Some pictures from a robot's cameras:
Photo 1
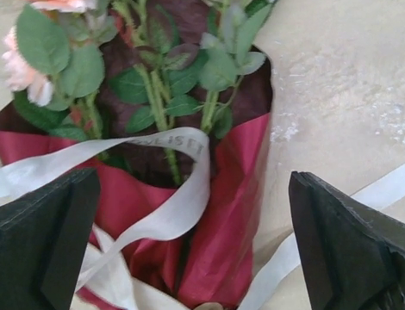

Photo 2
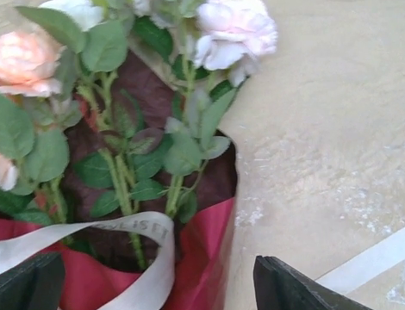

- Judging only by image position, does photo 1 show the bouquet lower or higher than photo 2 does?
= higher
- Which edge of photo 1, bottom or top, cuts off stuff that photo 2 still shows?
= top
